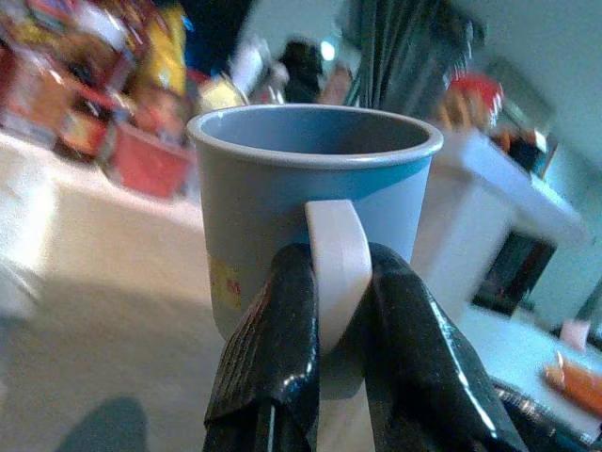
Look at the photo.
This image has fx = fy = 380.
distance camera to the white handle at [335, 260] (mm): 74
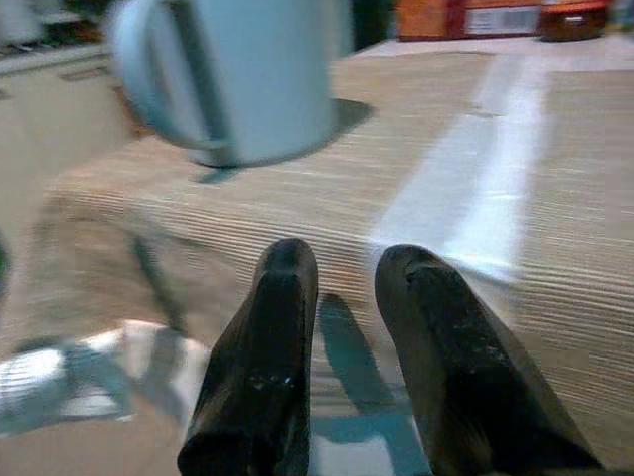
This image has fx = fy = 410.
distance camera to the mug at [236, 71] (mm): 165
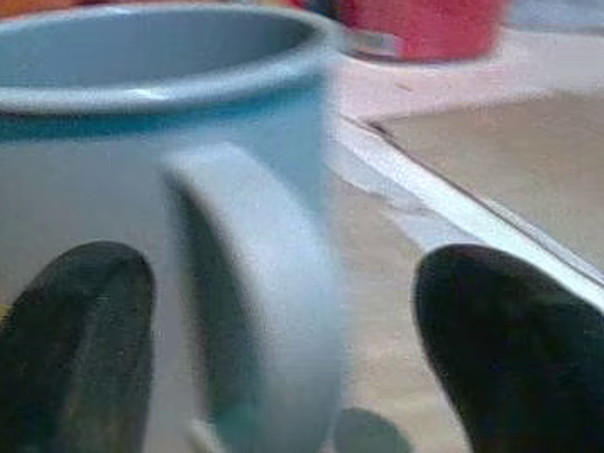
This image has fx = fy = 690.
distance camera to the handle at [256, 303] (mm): 89
